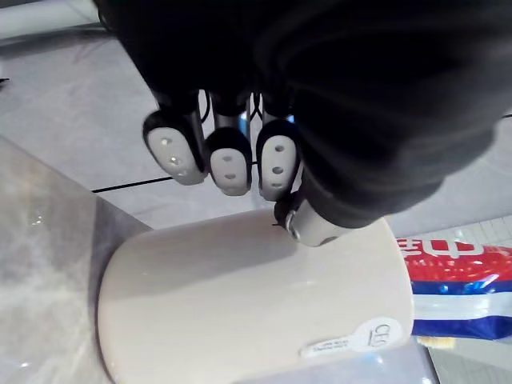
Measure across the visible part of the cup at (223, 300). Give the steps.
True span: about 14.8 cm
Edges: (97, 326), (405, 264)
Apparent span = sqrt((405 - 97)^2 + (326 - 264)^2) = 314 px
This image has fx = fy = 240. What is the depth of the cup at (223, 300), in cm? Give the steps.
Distance = focal length * true span / apparent span = 240 * 14.8 / 314 = 11.3 cm
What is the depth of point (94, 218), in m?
0.12
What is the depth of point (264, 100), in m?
0.09
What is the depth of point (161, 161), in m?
0.10
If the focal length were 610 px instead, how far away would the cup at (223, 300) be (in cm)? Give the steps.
Distance = focal length * true span / apparent span = 610 * 14.8 / 314 = 28.8 cm
